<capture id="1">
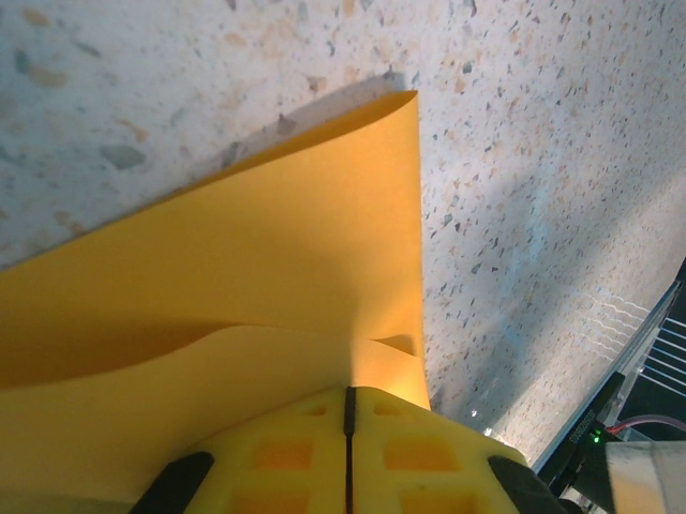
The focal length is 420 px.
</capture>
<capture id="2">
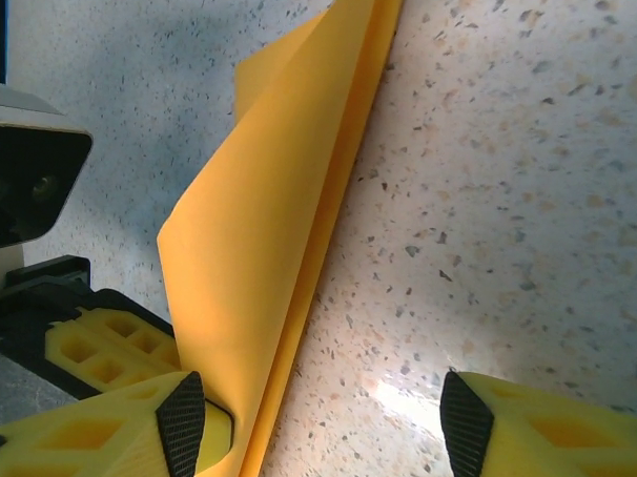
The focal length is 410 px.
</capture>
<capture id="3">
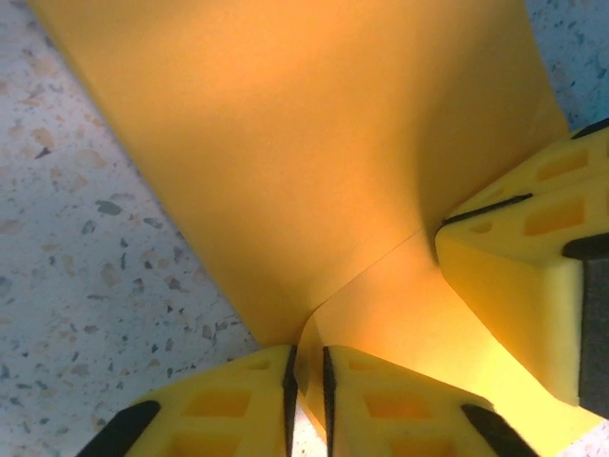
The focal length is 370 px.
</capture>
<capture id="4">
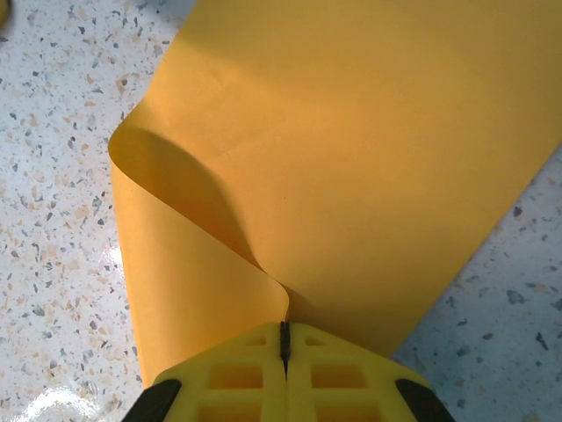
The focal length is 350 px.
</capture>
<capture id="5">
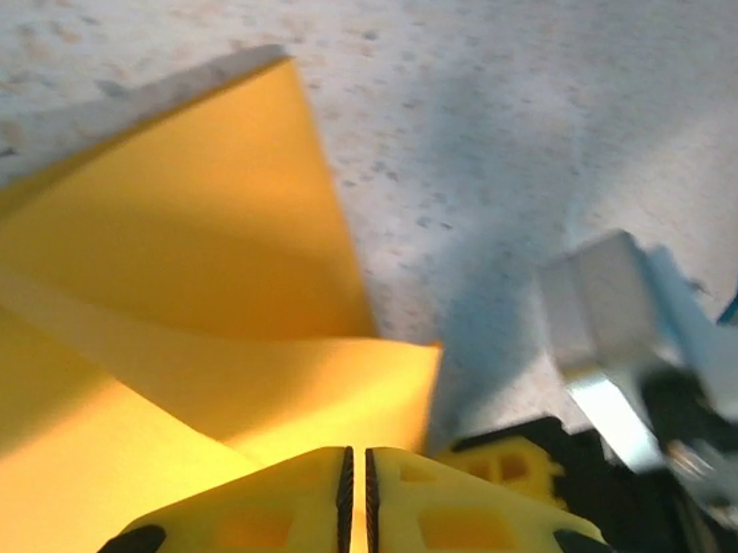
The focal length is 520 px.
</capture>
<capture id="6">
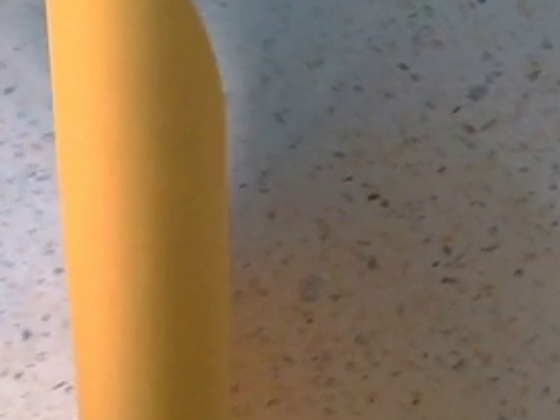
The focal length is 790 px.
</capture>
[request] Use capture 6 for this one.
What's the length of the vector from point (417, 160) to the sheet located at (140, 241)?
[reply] 182 mm
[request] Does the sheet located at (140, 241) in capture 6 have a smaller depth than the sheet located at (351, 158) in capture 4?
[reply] Yes
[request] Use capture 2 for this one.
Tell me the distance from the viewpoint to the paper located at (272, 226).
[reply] 114 mm
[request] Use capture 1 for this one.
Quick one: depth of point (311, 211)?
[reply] 65 mm
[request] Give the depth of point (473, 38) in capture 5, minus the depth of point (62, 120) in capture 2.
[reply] 25 mm
